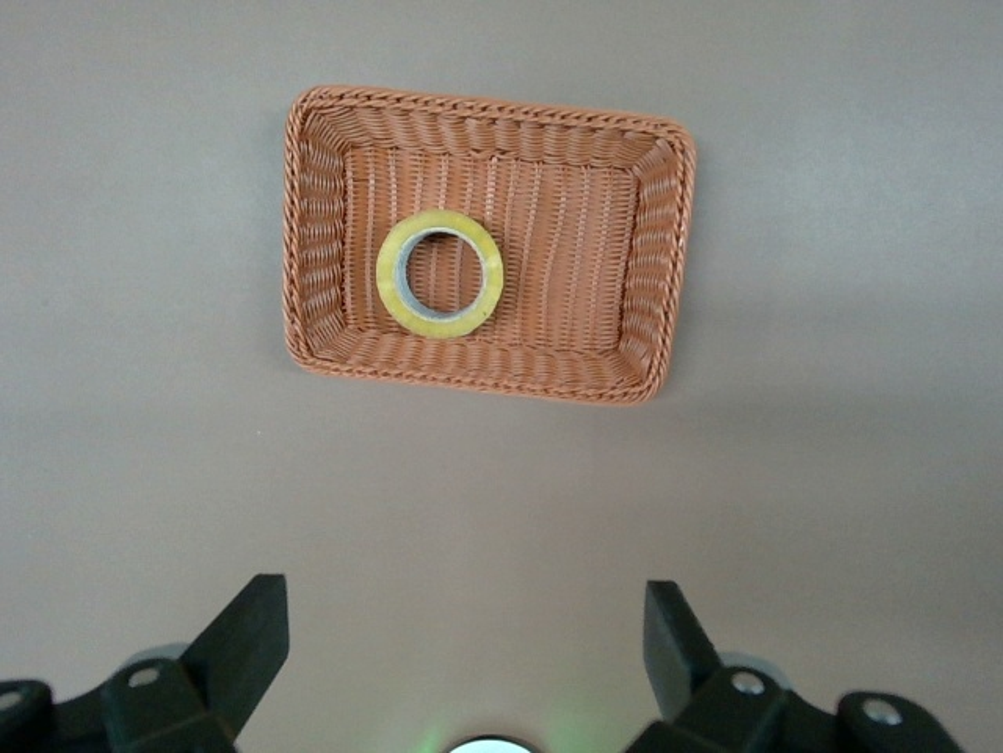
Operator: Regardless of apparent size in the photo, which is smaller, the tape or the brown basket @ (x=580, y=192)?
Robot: The tape.
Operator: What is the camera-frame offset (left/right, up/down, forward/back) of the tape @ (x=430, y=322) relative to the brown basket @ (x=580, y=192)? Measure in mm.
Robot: 138mm to the left; 123mm down; 14mm back.
